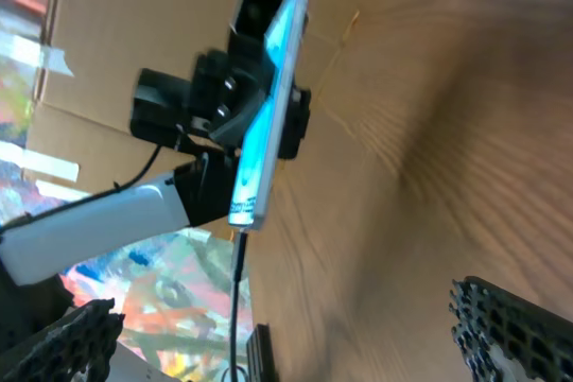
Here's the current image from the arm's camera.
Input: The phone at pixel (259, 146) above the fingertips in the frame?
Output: yes
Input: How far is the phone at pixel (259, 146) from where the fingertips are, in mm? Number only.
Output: 113
